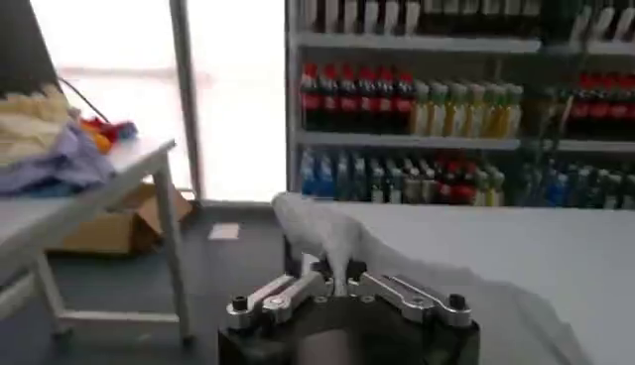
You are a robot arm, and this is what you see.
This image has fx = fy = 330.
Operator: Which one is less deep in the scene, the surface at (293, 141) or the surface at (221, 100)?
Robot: surface at (293, 141)
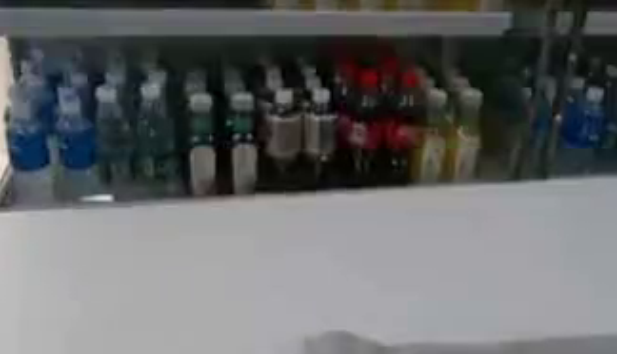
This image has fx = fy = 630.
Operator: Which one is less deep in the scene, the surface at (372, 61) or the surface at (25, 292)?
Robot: surface at (25, 292)
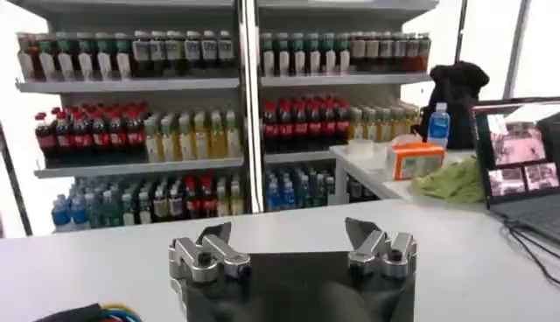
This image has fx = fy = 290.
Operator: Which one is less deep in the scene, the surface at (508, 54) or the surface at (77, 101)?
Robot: surface at (77, 101)
